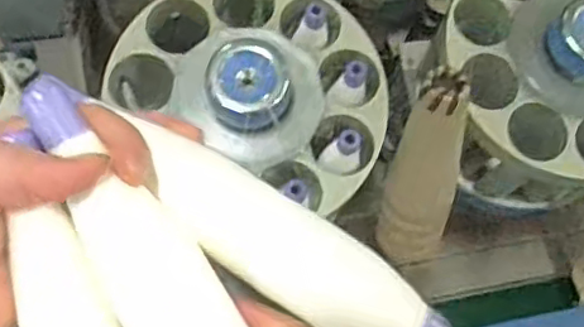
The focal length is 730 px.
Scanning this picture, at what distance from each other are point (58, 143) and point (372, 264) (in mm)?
138

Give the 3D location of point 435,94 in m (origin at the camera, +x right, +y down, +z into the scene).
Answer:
(0.118, -0.057, 0.593)

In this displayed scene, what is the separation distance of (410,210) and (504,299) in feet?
1.77

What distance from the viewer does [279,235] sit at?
1.058ft

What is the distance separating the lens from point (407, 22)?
3.205 feet

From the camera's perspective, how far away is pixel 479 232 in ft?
3.85

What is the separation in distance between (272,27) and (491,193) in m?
0.30

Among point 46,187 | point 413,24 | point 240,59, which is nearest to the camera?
point 46,187

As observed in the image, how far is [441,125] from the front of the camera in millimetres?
616

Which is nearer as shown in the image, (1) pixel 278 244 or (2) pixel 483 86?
(1) pixel 278 244

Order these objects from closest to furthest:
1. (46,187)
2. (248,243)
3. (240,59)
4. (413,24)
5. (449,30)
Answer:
1. (46,187)
2. (248,243)
3. (240,59)
4. (449,30)
5. (413,24)

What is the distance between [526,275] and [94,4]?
762mm

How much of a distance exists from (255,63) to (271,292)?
0.33 m

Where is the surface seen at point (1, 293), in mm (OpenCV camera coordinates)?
(-109, 49, 281)

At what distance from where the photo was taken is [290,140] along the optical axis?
63.8cm

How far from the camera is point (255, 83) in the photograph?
609 mm

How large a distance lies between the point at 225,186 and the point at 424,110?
1.051 ft

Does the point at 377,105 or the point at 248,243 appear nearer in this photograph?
the point at 248,243

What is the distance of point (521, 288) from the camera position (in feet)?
3.78

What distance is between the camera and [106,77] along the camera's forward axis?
2.117 ft

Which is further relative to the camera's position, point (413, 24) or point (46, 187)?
point (413, 24)

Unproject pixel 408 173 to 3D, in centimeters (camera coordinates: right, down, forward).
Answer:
(10.9, 0.9, 67.3)

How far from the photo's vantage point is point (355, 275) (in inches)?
12.37
